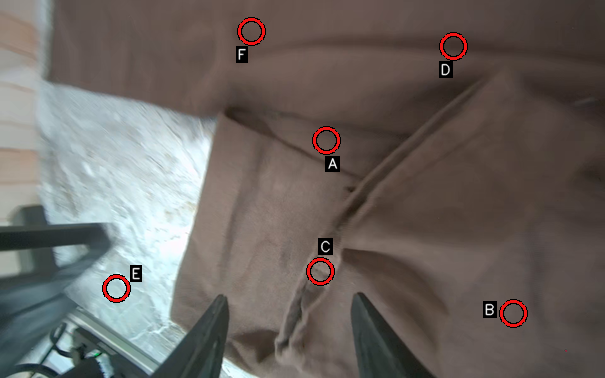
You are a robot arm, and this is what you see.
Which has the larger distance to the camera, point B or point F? point F
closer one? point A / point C point C
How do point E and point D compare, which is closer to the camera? point D
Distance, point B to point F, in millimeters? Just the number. 309
